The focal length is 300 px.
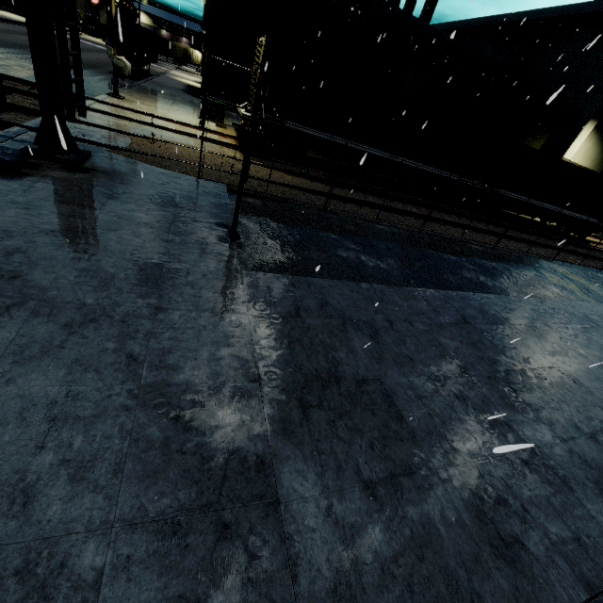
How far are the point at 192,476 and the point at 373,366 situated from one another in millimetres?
2720

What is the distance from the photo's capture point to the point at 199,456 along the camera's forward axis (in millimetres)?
2711

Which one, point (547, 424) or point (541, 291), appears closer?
point (547, 424)

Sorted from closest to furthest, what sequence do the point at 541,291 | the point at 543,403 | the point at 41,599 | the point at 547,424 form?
the point at 41,599, the point at 547,424, the point at 543,403, the point at 541,291

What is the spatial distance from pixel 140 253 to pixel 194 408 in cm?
307

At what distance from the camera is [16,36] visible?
2500 centimetres

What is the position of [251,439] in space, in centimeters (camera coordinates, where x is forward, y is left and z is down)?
(298, 50, 136)

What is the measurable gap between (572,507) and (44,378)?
578cm

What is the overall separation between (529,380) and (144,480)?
5.98 meters

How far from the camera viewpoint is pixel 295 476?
2809 millimetres

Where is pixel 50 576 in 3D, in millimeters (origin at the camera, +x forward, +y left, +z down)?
(1893, 1576, 1724)

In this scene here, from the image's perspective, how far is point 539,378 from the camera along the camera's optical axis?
5434 mm

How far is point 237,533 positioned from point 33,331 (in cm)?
295

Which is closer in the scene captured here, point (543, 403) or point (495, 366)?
point (543, 403)

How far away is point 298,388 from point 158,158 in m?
8.58

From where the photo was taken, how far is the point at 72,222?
5086mm

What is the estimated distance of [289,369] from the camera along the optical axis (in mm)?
3848

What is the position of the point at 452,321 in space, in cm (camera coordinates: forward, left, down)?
(621, -312, 42)

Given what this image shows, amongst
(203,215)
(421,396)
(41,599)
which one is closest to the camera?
(41,599)

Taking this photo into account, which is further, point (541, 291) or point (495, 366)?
point (541, 291)

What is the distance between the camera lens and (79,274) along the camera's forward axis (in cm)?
414

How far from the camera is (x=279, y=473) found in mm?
2785

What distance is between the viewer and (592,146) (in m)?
27.2
